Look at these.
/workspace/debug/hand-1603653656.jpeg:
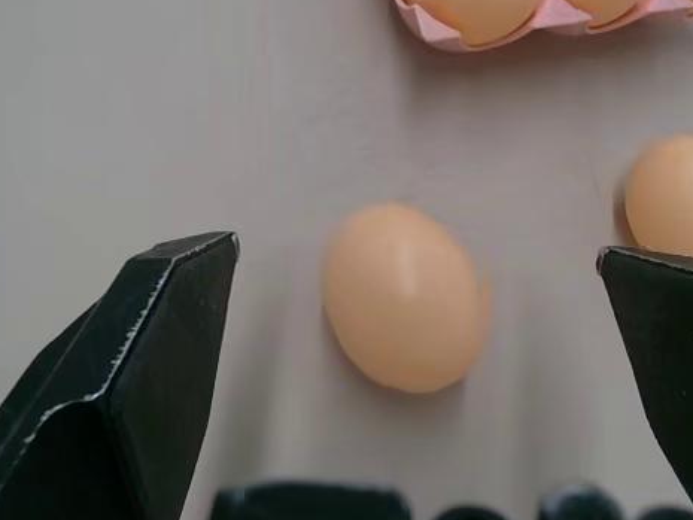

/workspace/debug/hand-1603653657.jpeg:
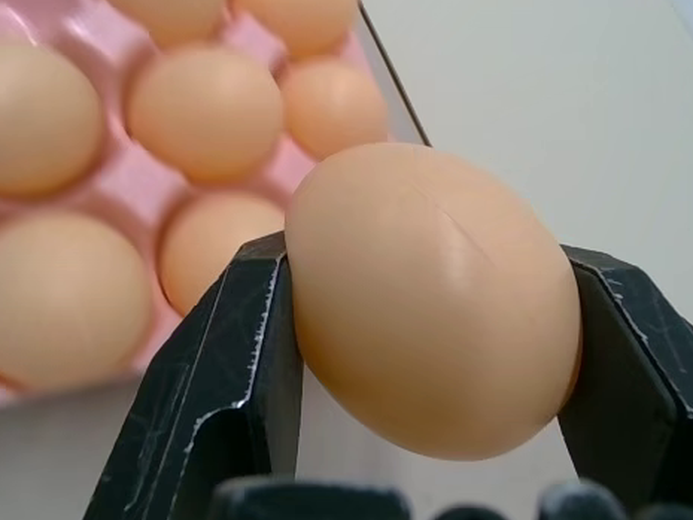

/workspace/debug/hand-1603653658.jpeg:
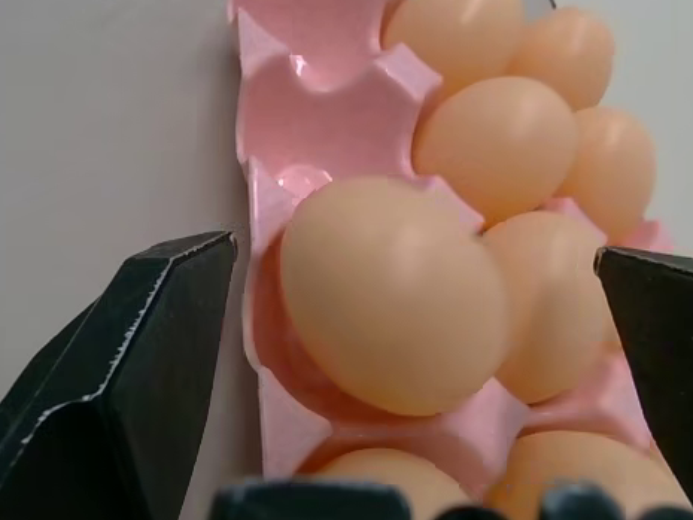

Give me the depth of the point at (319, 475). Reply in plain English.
4.1 inches from the camera.
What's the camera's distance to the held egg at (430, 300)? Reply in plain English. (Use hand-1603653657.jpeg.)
Close to 2.9 inches.
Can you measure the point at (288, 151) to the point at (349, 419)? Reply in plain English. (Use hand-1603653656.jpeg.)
That's roughly 2.9 inches.
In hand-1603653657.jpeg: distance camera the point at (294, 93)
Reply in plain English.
Around 7.7 inches.
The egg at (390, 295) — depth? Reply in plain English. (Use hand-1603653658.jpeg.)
4.0 inches, roughly.
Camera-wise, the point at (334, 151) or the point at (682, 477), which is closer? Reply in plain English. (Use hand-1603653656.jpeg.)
The closer one is the point at (682, 477).
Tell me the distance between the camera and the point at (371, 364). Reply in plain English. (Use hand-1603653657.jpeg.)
Approximately 3.0 inches.
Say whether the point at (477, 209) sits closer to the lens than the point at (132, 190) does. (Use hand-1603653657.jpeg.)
yep
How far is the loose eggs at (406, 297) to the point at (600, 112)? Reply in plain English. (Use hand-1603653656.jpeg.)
4.3 inches or so.
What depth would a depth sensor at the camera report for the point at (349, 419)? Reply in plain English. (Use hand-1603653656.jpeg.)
The point at (349, 419) sits about 5.6 inches away.
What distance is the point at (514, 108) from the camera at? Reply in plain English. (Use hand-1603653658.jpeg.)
That's 5.7 inches.
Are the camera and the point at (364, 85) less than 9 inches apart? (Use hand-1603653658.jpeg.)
yep
